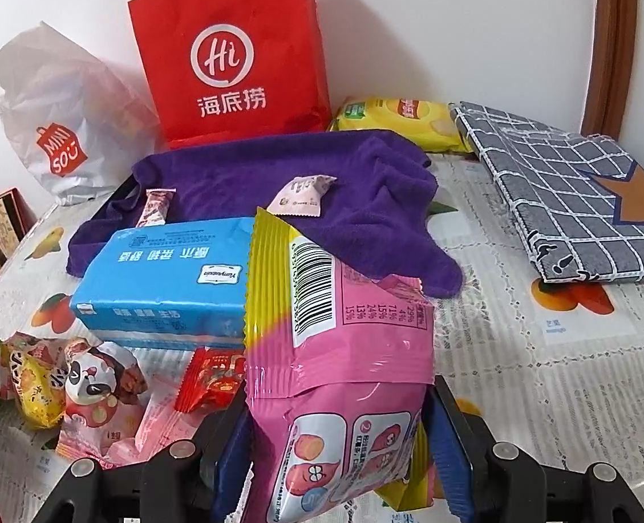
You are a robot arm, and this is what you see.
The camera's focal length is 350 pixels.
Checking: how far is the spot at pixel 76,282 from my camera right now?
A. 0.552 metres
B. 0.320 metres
B
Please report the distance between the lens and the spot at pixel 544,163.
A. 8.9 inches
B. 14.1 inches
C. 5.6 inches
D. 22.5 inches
B
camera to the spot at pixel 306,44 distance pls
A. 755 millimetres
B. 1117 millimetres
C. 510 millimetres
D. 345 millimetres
D
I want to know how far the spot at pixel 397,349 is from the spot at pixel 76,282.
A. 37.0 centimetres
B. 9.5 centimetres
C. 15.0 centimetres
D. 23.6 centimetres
A
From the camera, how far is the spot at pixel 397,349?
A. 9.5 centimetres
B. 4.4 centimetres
A
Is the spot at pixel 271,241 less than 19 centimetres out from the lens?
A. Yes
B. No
A
